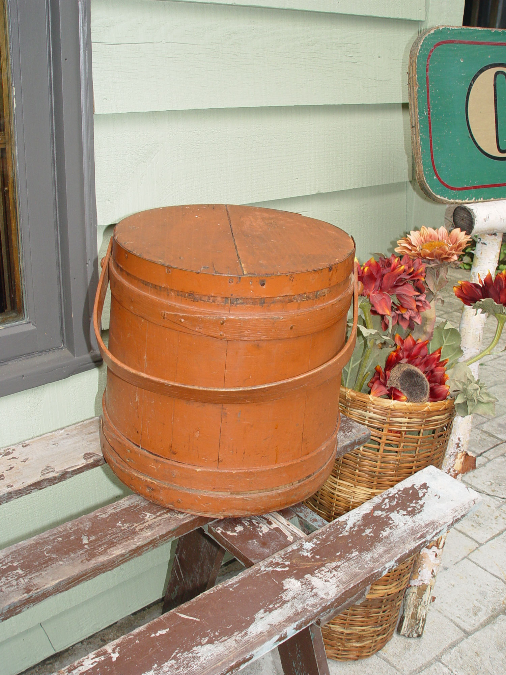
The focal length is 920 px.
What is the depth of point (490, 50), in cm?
140.2
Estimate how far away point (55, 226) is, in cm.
127.3
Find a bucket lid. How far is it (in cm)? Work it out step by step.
Position in the image: (232, 250)
Opposite edges: (114, 244), (353, 256)
Apparent span = sqrt((353 - 114)^2 + (256 - 244)^2) = 239 px
Real span: about 27.7 cm
Depth = focal length * real span / apparent span = 920 * 27.7 / 239 = 106.6 cm
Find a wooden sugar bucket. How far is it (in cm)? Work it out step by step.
Position in the image: (223, 355)
Opposite edges: (212, 515), (236, 207)
Apparent span = sqrt((236 - 212)^2 + (515 - 207)^2) = 309 px
Real span: about 35.8 cm
Depth = focal length * real span / apparent span = 920 * 35.8 / 309 = 106.6 cm
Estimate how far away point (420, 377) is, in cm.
133.2
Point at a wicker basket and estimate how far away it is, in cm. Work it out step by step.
Position in the image: (369, 479)
Opposite edges: (353, 657), (395, 402)
Apparent span = sqrt((395 - 353)^2 + (657 - 402)^2) = 258 px
Real span: about 39.3 cm
Depth = focal length * real span / apparent span = 920 * 39.3 / 258 = 140.1 cm
